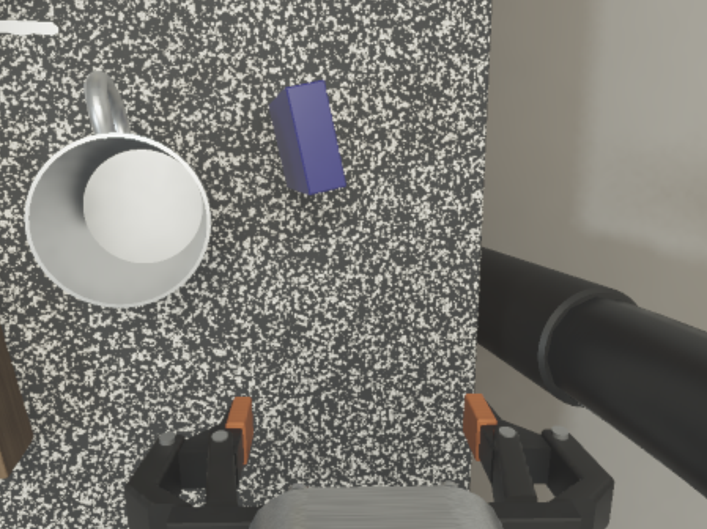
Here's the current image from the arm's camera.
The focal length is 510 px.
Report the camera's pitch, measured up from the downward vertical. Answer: 19 degrees
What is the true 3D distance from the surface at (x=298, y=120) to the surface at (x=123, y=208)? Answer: 0.130 meters
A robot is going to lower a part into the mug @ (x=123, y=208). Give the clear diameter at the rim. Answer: 0.076 meters
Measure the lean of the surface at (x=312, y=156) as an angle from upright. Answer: 89 degrees
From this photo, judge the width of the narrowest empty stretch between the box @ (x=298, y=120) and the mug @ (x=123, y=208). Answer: 0.047 meters
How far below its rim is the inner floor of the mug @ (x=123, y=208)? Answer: 0.078 meters
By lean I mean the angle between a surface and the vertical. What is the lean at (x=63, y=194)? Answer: 3 degrees
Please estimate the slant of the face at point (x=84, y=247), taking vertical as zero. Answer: 4 degrees
